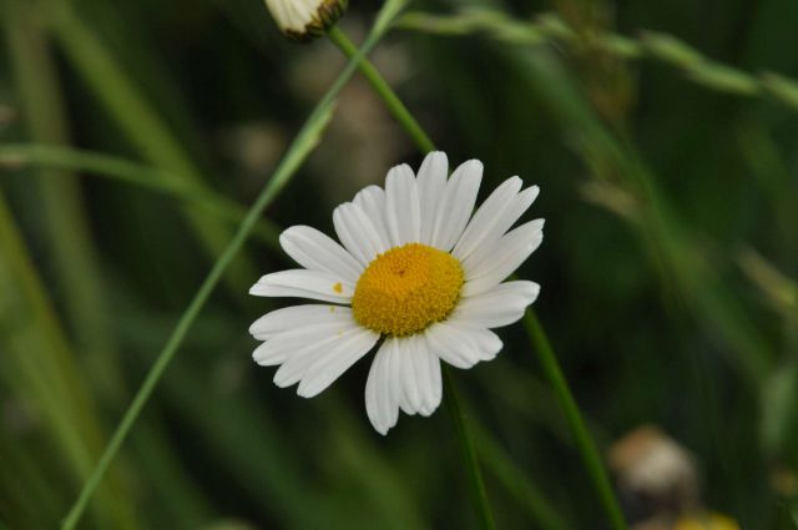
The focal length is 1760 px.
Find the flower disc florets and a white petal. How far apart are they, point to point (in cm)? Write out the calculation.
Flower disc florets: pixel (407, 289), depth ≈ 22.1 cm
White petal: pixel (303, 286), depth ≈ 23.3 cm
Offset across the image ≈ 1.4 cm
Depth offset = 23.3 − 22.1 = 1.2 cm
Distance = √(offset across the image² + depth offset²) = √(1.4² + 1.2²) = 1.8 cm
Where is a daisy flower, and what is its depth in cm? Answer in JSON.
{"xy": [402, 287], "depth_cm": 22.1}
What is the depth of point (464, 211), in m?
0.229
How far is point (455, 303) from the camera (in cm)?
22.4
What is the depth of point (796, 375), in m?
0.308
